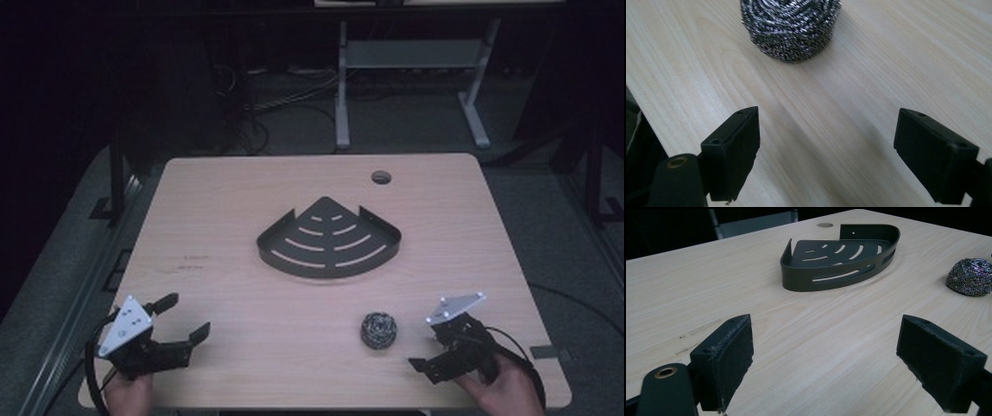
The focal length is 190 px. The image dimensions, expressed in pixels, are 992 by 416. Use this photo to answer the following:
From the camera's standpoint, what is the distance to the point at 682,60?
13.9cm

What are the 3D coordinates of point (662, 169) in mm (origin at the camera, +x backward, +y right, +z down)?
(-56, -44, 20)

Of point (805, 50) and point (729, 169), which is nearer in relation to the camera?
point (729, 169)

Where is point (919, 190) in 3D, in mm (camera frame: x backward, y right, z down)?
(-110, 65, 52)

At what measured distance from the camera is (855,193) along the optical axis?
0.366ft

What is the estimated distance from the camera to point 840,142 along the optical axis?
0.119m

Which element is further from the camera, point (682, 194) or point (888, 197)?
point (888, 197)

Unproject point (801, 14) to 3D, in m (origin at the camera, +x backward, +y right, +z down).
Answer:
(-0.100, -0.004, -0.048)

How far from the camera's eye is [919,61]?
0.127 meters

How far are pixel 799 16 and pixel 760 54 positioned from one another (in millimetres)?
48

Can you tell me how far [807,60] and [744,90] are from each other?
0.162 feet

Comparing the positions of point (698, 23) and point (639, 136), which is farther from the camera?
point (639, 136)

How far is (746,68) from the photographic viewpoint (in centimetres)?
13.4

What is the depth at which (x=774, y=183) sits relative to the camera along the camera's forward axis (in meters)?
0.116

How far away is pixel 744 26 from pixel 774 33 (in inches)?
2.16

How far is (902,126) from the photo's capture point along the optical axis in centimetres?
8.5

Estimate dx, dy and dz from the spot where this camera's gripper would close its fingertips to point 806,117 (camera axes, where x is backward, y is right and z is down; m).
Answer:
(-0.011, -0.011, 0.003)

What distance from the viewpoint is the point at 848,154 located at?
117mm

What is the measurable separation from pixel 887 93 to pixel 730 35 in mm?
120

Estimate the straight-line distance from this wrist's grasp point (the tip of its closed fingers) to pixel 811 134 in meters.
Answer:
0.018

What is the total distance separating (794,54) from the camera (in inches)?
4.66

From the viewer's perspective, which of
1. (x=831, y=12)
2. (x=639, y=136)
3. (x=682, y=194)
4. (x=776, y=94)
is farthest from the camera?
(x=639, y=136)

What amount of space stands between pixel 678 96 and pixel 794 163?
0.095m

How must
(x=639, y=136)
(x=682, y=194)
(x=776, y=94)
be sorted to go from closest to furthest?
(x=682, y=194), (x=776, y=94), (x=639, y=136)

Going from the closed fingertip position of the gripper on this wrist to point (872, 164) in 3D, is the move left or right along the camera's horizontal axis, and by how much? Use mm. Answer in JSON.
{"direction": "right", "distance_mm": 30}

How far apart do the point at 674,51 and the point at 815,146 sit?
127 mm

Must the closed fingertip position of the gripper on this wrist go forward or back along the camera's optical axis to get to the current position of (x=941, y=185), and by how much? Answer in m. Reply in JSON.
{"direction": "back", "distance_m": 0.048}
